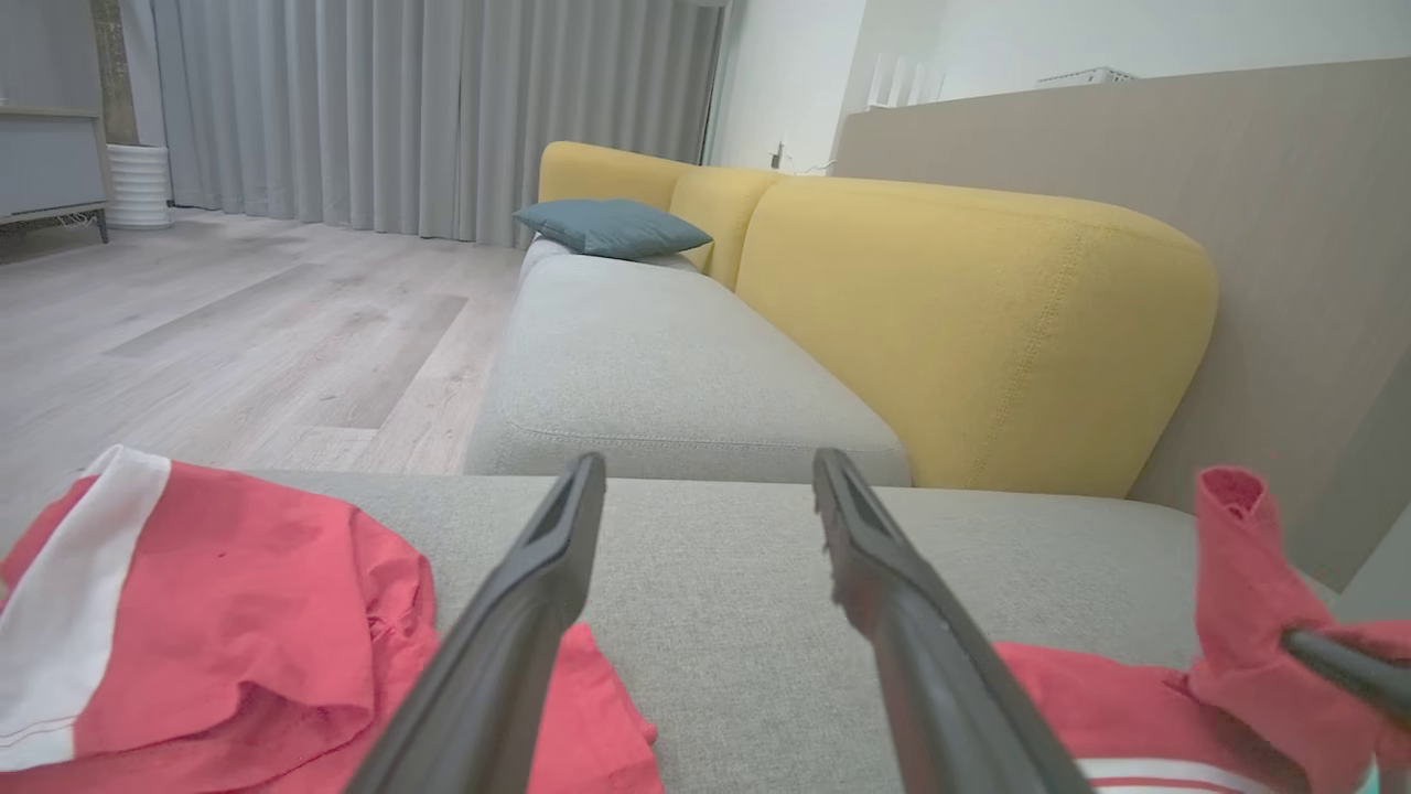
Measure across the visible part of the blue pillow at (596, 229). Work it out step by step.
Actual size ≈ 53.3 cm
Endpoints: (534, 229), (700, 229)
Size in pixels = 700 - 534 = 166 px
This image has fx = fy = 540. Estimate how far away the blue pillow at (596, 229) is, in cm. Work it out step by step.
Distance from the camera = focal length · actual size / size in pixels = 540 · 53.3 / 166 = 173.4 cm
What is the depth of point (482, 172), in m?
3.239
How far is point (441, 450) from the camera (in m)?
1.129
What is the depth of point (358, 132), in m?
2.978
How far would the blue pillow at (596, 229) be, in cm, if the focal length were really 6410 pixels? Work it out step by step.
Distance from the camera = focal length · actual size / size in pixels = 6410 · 53.3 / 166 = 2058.2 cm
